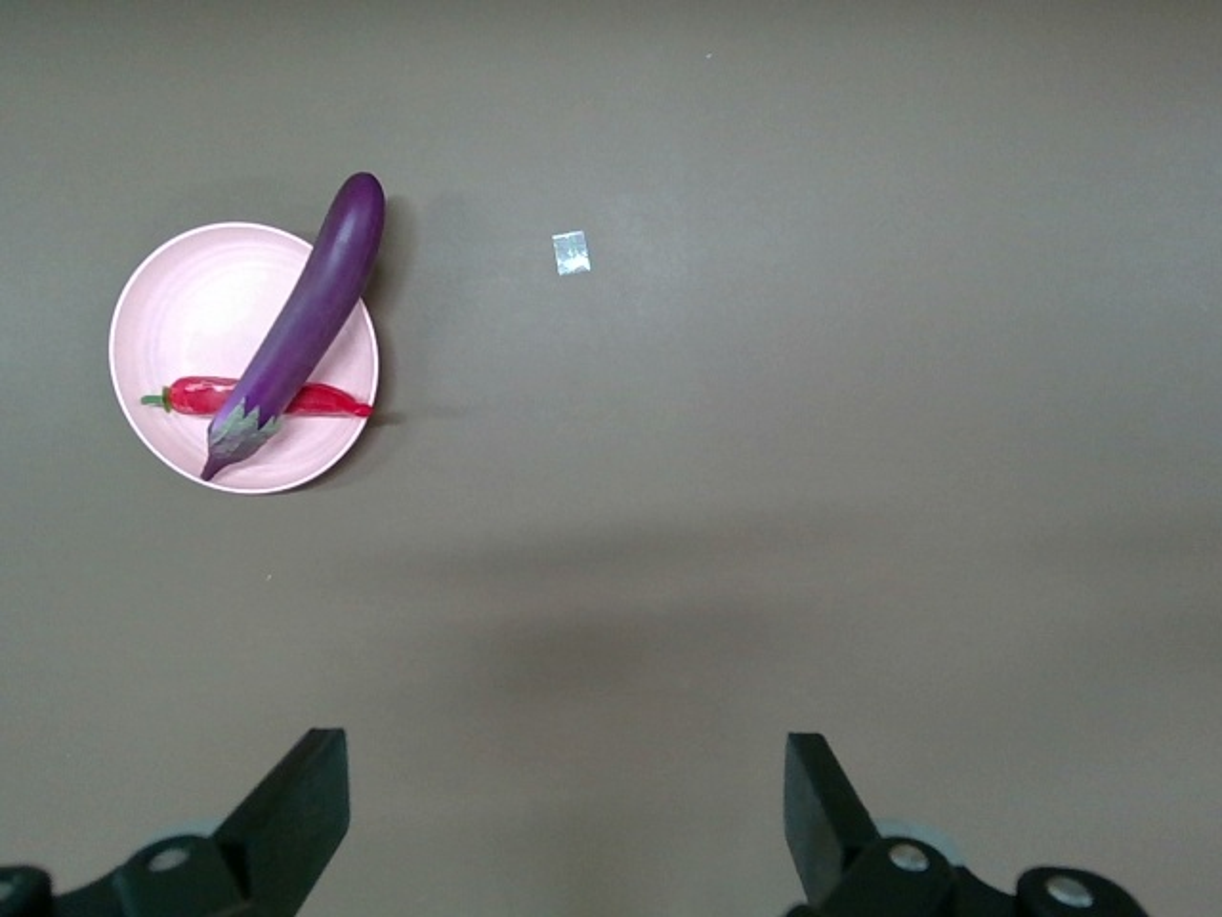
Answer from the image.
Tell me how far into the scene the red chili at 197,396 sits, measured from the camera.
It's roughly 535 mm from the lens.

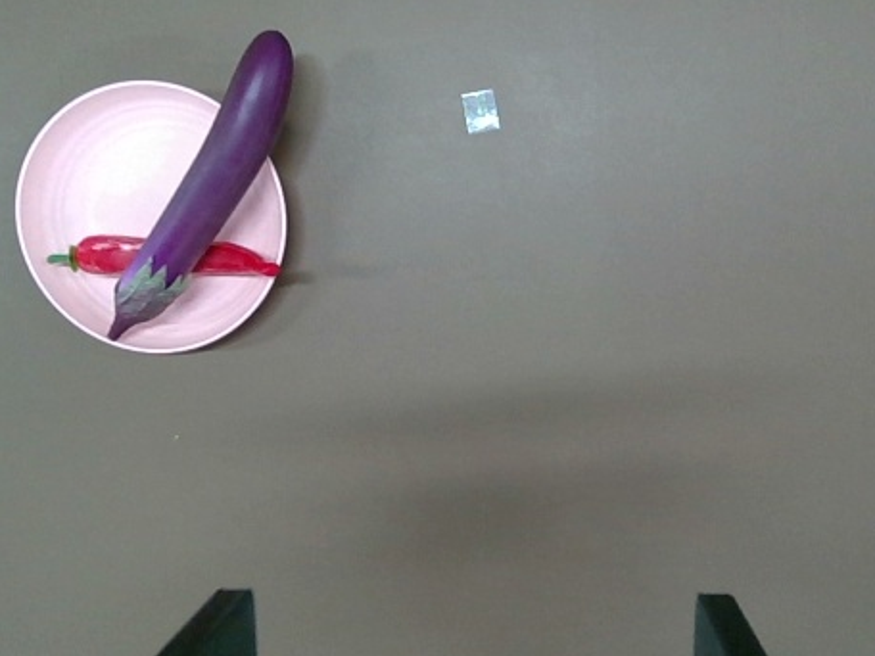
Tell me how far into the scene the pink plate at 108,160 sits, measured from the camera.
It's roughly 552 mm from the lens.

